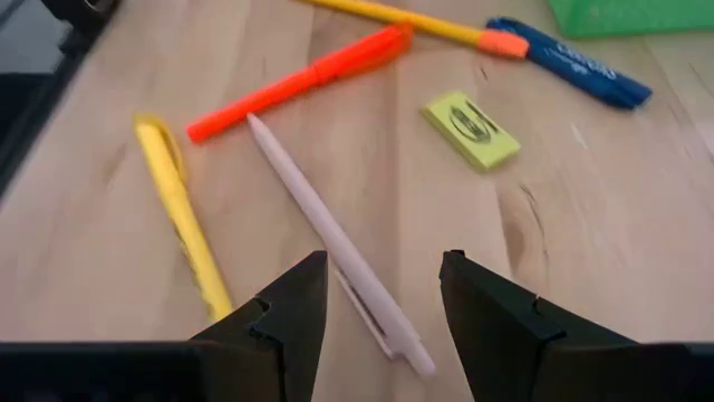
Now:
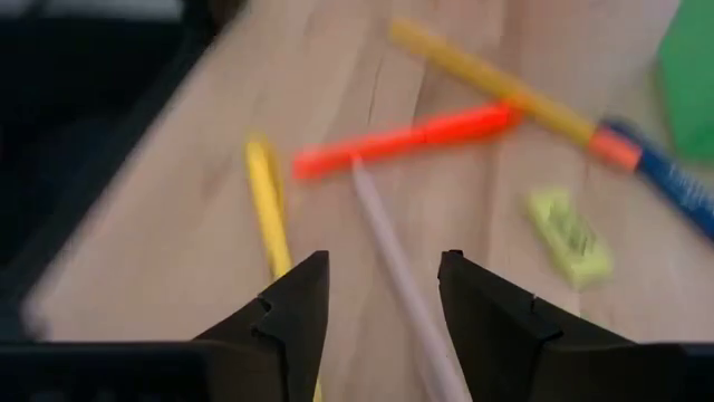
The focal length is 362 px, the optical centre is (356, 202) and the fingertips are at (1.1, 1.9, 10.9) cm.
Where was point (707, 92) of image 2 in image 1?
out of view
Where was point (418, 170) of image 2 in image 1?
[319, 106]
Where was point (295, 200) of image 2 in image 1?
[195, 164]
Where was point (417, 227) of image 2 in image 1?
[325, 161]
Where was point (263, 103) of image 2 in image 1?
[154, 84]
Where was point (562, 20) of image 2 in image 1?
out of view
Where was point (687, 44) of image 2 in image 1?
out of view
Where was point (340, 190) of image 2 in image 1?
[241, 143]
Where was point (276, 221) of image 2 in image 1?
[178, 191]
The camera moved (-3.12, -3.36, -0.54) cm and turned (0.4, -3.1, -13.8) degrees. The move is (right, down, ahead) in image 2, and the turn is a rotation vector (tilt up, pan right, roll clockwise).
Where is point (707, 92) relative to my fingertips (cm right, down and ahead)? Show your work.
Match in image 1: out of view, so can't triangulate
Depth by eye ≈ 17.1 cm
Right of the camera ≈ 16.8 cm
Down from the camera ≈ -5.3 cm
From the fingertips = (right, down, depth) − fingertips = (16.8, -5.3, 17.1) − (1.1, 1.9, 10.9) = (15.7, -7.2, 6.2) cm
Between the fingers? no
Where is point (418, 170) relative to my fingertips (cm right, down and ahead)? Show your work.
Match in image 1: (319, 106)
Lens distortion: small
Corrected for the turn = (319, 106) rotated by (-0.4, 3.1, 13.8) degrees = (362, 105)
Disparity in y = 105 − 170 = -65 px
Pixels from centre = 105 − 202 = -97 px
Depth = (focal length × move down − pixels from centre × move ahead) ÷ disparity = (362 × (-3.36) − (-97) × (-0.54)) ÷ (-65) = (-1216.32 − 52.38) ÷ (-65) = -1268.7 ÷ (-65) = 19.5 cm
Right of the camera = (x − centre x) × depth ÷ focal length = (418 − 356) × 19.5 ÷ 362 = 3.3 cm
Down from the camera = (y − centre y) × depth ÷ focal length = (170 − 202) × 19.5 ÷ 362 = -1.7 cm
From the fingertips = (right, down, depth) − fingertips = (3.3, -1.7, 19.5) − (1.1, 1.9, 10.9) = (2.2, -3.6, 8.6) cm
Between the fingers? no
